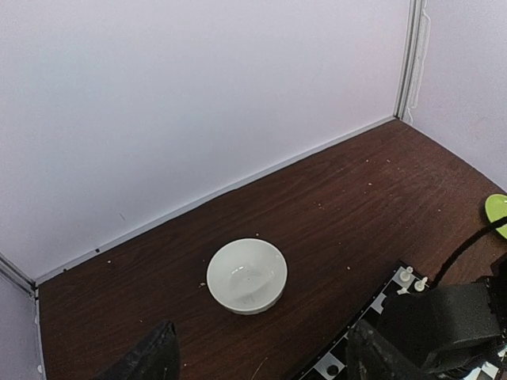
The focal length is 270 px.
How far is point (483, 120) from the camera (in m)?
0.552
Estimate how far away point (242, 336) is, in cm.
36.7
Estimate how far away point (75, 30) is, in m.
0.276
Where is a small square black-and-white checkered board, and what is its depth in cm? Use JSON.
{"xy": [328, 366], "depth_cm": 30.9}
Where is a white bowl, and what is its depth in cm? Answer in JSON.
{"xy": [247, 272], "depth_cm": 42.0}
